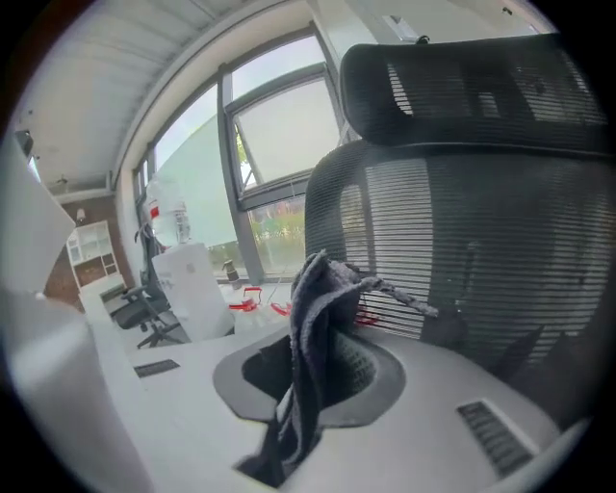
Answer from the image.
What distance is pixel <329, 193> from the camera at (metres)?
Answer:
About 0.185 metres
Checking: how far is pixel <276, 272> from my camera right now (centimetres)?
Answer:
About 127.0 centimetres
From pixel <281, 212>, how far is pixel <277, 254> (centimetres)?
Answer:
About 35.7 centimetres
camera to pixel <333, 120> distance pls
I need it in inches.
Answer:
About 33.0 inches
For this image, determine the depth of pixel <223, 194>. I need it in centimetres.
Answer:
About 113.0 centimetres
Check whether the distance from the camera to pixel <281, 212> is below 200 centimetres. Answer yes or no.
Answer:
Yes
